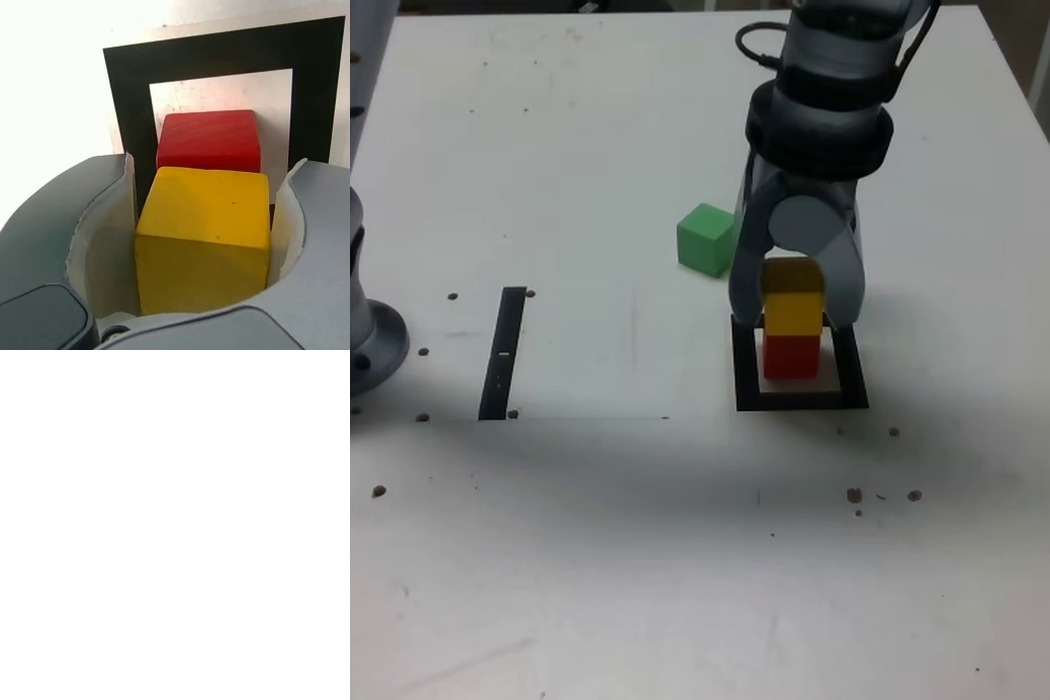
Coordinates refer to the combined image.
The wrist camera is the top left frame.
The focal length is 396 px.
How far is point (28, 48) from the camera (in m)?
0.180
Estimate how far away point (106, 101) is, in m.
0.188
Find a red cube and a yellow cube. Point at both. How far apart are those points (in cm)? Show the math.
Red cube: at (207, 141), depth ≈ 15.9 cm
Yellow cube: at (203, 238), depth ≈ 11.2 cm
Difference across the image ≈ 3.5 cm
Depth difference = 15.9 − 11.2 = 4.7 cm
Distance = √(difference across the image² + depth difference²) = √(3.5² + 4.7²) = 5.9 cm
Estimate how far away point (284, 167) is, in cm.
19.1
